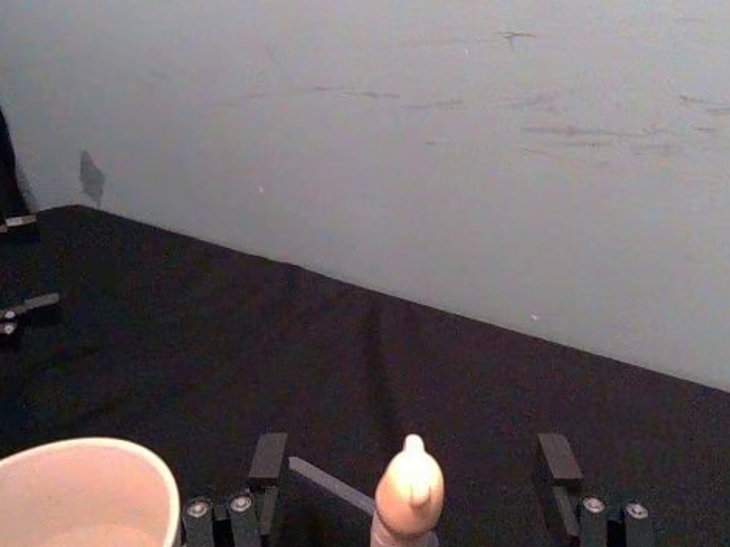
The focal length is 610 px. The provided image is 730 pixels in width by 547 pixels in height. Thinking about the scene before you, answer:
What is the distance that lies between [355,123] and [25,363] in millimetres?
336

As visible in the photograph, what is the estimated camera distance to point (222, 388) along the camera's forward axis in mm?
451

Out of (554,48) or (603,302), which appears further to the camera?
(603,302)

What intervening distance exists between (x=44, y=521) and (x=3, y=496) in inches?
0.91

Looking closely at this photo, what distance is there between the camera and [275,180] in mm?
580

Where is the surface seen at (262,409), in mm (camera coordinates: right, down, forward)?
(-70, 94, 424)

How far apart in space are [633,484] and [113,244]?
23.79 inches

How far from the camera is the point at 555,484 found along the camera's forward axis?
5.75 inches

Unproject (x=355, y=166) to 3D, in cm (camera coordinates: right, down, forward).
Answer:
(-0.7, -8.9, 50.9)

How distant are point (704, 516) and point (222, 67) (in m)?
0.502

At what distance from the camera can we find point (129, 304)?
58.1 centimetres

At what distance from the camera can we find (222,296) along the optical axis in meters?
0.569

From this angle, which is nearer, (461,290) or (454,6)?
(454,6)

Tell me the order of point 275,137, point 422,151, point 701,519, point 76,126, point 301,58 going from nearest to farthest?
point 701,519
point 422,151
point 301,58
point 275,137
point 76,126

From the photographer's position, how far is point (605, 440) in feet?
1.181

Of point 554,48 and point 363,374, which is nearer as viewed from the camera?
point 554,48

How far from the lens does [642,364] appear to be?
0.424 meters

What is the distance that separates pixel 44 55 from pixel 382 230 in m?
0.518

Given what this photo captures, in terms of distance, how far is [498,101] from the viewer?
1.321ft

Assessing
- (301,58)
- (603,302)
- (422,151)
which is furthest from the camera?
(301,58)

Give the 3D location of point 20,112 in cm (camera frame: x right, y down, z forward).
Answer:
(-47.9, -22.5, 85.5)

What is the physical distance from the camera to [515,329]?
0.480m

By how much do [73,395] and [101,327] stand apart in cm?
9.7
